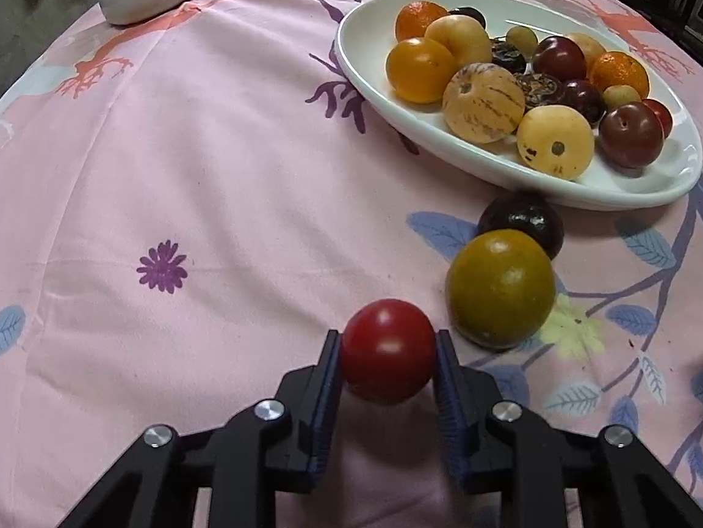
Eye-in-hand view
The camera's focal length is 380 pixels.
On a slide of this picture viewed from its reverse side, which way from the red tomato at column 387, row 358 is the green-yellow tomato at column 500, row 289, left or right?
Left.
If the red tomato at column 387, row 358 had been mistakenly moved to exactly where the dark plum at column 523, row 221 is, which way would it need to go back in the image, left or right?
Left.
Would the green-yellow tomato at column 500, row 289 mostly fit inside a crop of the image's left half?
No.
